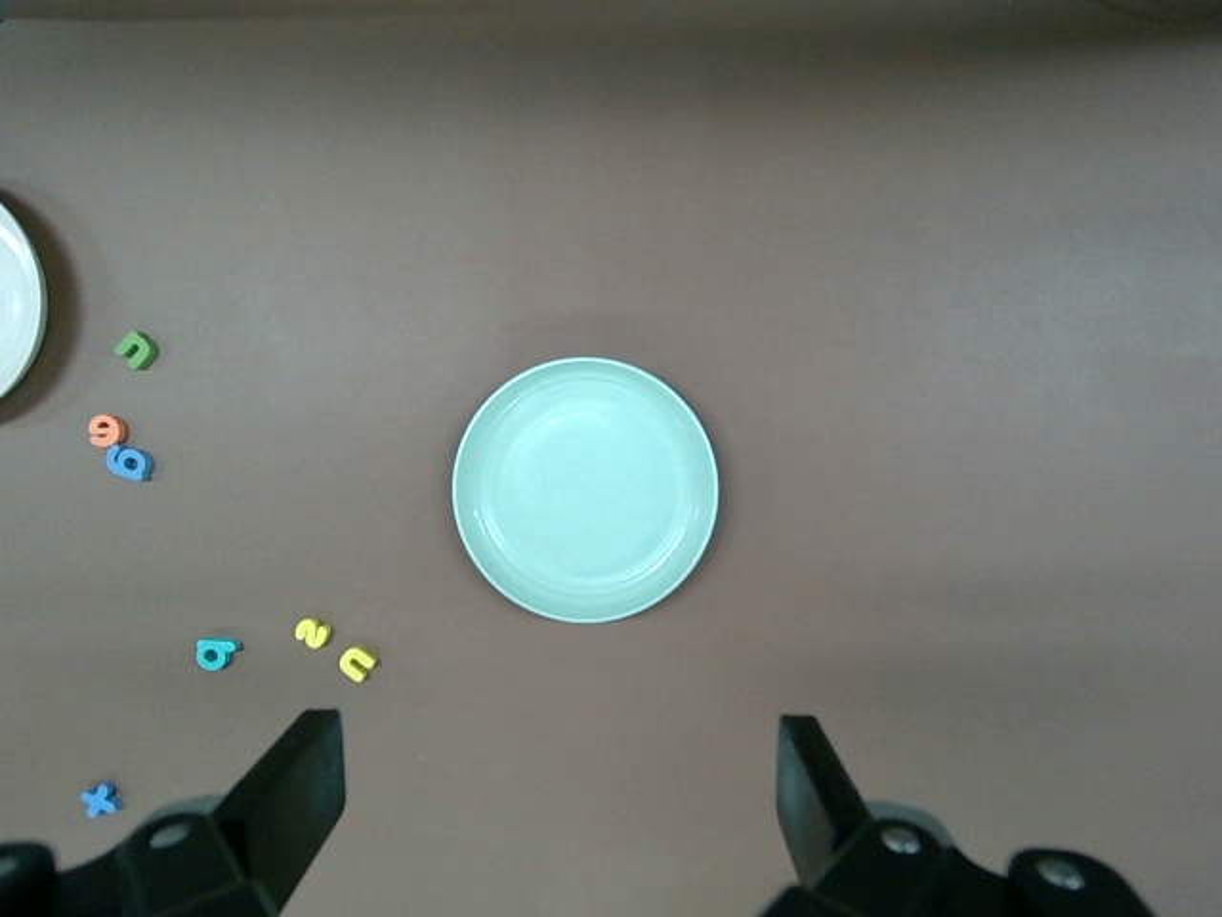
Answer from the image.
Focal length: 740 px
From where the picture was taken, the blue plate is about 57.2 cm away.
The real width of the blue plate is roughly 19.8 cm.
